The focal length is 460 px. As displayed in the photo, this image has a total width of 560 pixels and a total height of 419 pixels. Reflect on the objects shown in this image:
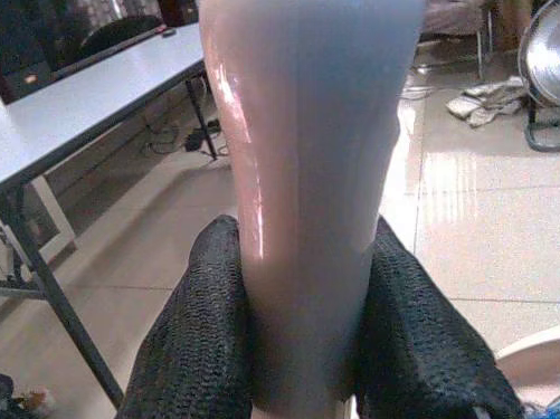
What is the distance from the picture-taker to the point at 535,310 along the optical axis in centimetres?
103.7

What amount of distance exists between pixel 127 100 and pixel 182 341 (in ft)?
3.217

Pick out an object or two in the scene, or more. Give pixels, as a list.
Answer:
- broom handle (309,139)

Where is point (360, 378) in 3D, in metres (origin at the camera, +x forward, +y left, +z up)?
(0.078, -0.013, -0.029)

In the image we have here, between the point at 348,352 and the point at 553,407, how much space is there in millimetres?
612

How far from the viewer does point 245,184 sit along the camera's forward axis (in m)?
0.064

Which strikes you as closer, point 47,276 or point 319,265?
point 319,265

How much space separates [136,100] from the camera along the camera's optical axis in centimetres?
94.2

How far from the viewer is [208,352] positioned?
0.062 metres

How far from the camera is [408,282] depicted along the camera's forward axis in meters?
0.076

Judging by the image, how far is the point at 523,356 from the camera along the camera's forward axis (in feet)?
1.865

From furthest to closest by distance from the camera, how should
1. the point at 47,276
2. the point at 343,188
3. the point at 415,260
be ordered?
the point at 47,276 → the point at 415,260 → the point at 343,188

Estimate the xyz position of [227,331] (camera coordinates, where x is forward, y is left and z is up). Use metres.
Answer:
(0.066, 0.008, -0.018)

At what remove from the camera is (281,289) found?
0.215ft

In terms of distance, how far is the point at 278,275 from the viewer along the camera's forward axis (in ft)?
0.213

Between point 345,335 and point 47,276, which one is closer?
point 345,335

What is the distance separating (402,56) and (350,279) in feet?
0.106
